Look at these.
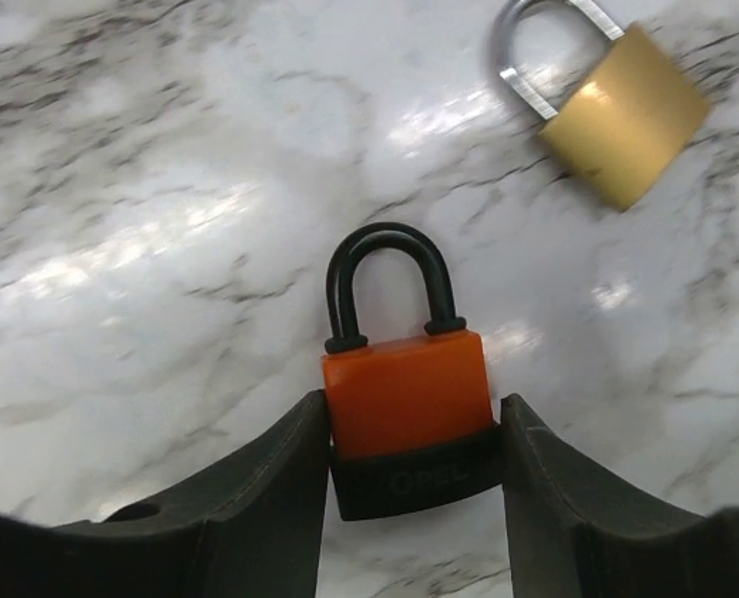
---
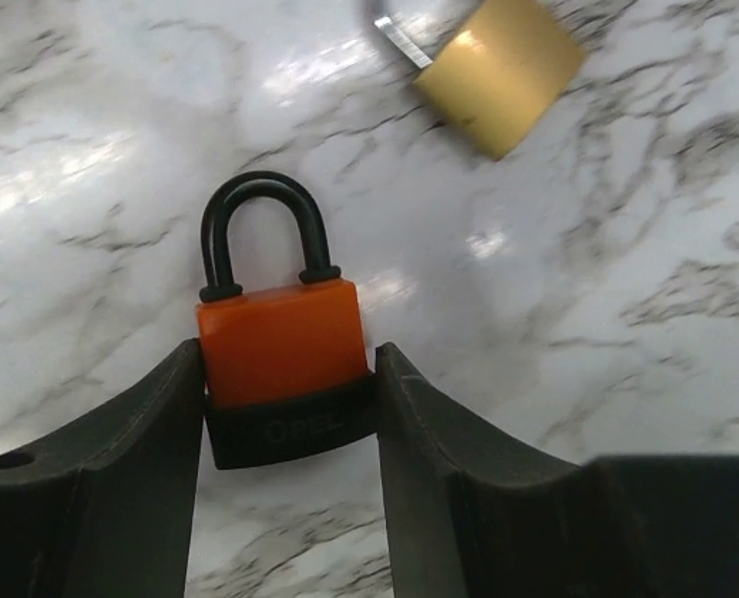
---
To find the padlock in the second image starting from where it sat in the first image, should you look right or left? left
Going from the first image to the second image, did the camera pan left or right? right
